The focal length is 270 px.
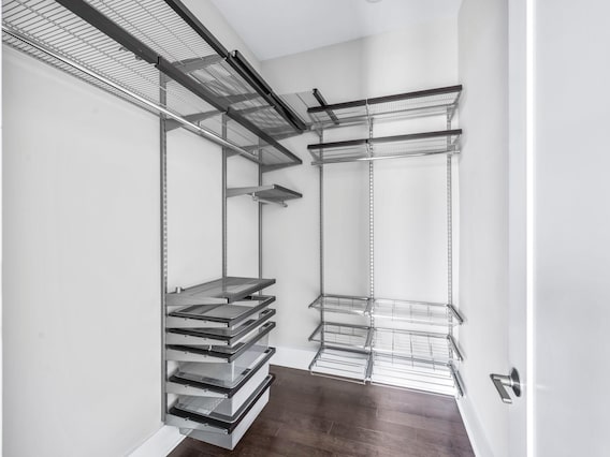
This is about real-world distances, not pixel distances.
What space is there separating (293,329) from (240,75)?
1.91 metres

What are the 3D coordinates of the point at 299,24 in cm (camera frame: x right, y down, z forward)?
(-5, -150, 195)

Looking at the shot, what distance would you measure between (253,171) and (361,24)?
4.44 ft

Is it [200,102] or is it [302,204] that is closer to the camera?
[200,102]

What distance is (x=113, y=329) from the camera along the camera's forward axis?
109 cm

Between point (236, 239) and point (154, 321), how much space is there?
0.84 meters

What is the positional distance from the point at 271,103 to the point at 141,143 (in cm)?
69

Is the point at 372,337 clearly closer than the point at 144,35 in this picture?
No

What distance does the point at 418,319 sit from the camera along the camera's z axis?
6.37 ft

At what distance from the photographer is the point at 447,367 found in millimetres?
1922

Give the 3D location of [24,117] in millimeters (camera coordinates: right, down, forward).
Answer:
(-892, -352, 810)

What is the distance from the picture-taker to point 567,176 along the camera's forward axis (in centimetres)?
50

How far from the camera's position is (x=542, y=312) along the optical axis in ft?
1.88

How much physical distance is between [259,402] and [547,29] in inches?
77.7

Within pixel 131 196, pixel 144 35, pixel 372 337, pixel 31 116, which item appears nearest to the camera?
pixel 31 116

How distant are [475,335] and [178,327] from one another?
1.59 meters

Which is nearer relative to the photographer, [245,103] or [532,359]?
[532,359]

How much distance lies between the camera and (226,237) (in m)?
1.84

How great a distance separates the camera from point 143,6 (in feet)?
2.67

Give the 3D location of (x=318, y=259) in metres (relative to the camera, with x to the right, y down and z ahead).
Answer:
(0.10, 0.26, 2.23)

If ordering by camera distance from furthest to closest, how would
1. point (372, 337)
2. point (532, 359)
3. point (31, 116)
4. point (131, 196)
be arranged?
point (372, 337) > point (131, 196) > point (31, 116) > point (532, 359)

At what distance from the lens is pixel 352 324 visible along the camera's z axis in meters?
2.14

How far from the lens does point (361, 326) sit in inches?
82.2
